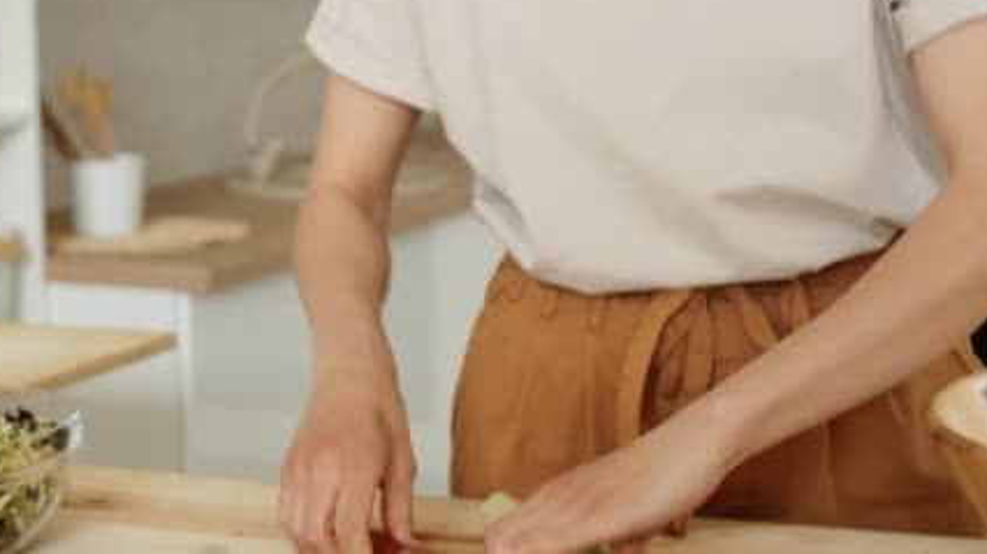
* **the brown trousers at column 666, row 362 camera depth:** 2.6m.
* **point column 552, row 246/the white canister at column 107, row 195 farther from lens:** The white canister at column 107, row 195.
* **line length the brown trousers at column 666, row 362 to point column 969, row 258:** 0.3m.
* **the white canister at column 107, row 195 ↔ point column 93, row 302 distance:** 0.2m.
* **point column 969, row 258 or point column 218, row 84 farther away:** Point column 218, row 84.
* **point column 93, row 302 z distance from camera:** 3.8m.
